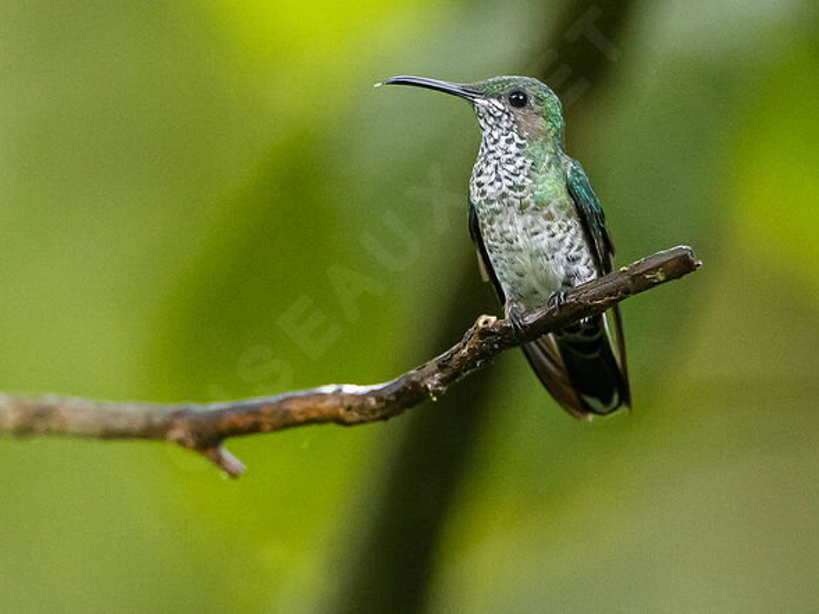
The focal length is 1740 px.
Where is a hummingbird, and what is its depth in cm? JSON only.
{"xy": [540, 235], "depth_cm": 36.4}
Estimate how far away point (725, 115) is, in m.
0.49
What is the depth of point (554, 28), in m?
0.47
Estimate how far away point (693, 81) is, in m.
0.49
